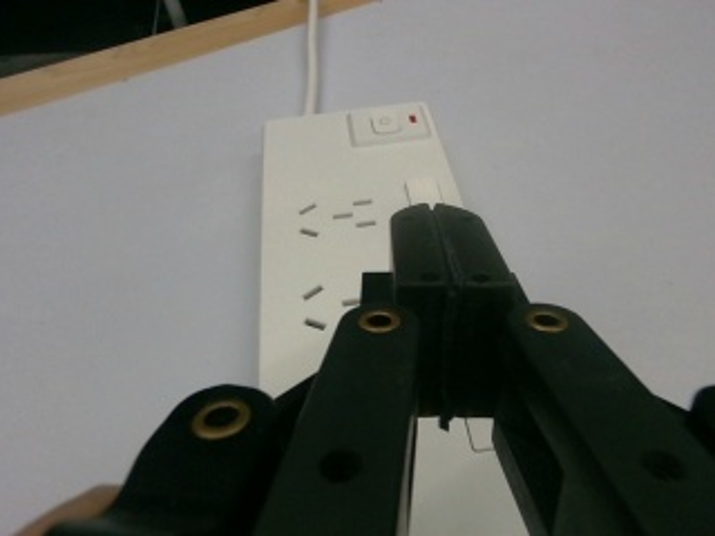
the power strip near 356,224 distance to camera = 20.2 cm.
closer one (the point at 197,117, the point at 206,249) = The point at 206,249.
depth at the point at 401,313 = 8.0 cm.
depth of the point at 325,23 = 37.8 cm.
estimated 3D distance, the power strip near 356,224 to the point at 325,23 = 24.7 cm.
